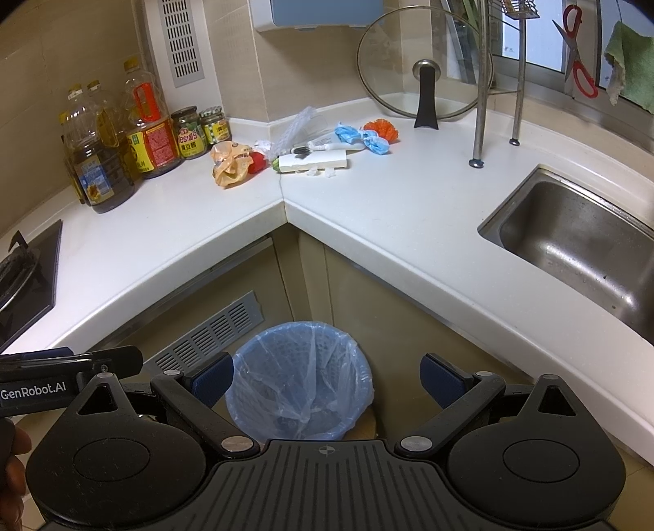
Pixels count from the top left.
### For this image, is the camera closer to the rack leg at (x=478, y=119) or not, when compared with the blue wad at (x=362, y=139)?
Yep

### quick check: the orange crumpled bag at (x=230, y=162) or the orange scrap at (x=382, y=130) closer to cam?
The orange crumpled bag

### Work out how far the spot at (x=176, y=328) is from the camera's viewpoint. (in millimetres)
425mm

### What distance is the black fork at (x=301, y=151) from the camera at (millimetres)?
460mm

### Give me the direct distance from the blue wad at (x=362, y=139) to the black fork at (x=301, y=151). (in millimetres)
132mm

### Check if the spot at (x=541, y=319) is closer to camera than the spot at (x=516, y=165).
Yep

